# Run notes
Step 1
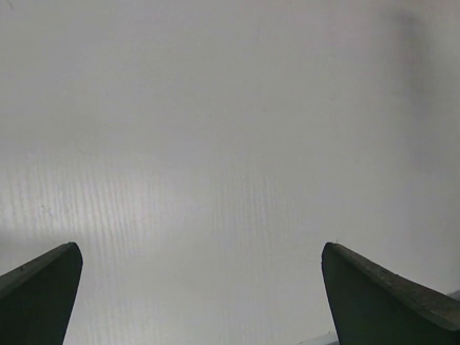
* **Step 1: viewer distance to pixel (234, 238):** 331 mm.
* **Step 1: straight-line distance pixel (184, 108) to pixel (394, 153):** 267 mm.
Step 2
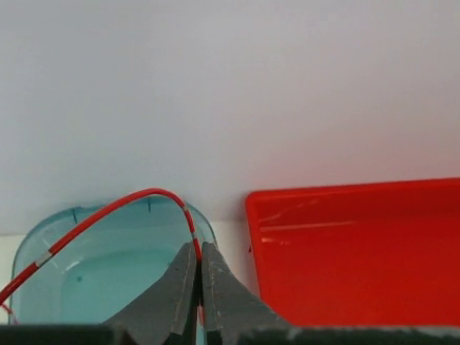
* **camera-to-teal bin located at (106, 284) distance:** 540 mm.
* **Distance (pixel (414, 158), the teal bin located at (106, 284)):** 446 mm.
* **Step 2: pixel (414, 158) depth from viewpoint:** 553 mm.
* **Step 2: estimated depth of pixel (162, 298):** 87 mm.
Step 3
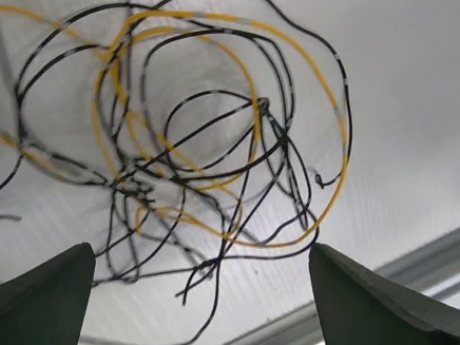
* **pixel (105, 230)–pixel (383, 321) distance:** 140 mm.
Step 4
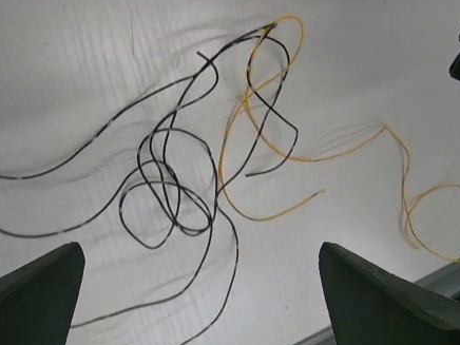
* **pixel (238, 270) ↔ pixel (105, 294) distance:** 100 mm.
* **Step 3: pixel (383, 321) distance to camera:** 88 mm.
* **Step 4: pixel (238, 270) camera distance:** 308 mm.
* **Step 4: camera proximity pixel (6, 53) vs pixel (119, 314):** Pixel (6, 53).
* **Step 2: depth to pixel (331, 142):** 502 mm.
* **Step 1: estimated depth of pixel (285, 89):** 376 mm.
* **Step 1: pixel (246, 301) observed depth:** 335 mm.
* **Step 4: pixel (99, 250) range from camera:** 255 mm.
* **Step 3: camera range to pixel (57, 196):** 178 mm.
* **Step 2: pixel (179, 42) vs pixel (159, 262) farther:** Pixel (159, 262).
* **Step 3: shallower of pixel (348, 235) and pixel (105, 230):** Pixel (105, 230).
